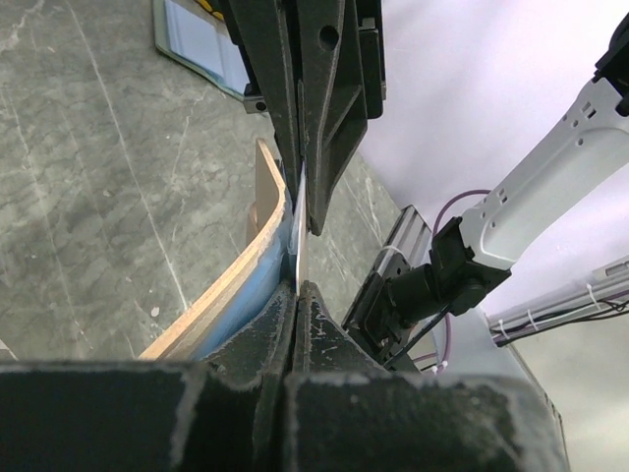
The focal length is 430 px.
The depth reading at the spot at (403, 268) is 61.3 centimetres.
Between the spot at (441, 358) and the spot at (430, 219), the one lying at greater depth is the spot at (430, 219).
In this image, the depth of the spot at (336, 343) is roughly 8.9 centimetres.
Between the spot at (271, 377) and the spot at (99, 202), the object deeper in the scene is the spot at (99, 202).
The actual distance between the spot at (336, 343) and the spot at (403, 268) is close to 53.9 centimetres.
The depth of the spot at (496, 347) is 78.9 centimetres.
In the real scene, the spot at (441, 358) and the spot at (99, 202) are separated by 47.7 centimetres, point to point.
